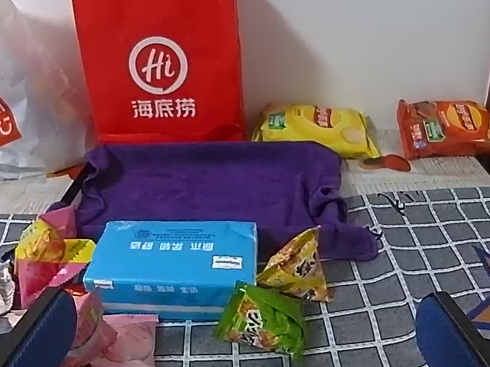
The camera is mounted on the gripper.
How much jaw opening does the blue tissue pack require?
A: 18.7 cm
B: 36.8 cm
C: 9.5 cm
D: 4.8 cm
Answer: C
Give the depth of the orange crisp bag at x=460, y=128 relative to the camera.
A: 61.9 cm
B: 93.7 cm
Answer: A
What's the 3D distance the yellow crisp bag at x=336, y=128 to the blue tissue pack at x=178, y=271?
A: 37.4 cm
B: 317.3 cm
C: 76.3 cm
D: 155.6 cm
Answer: A
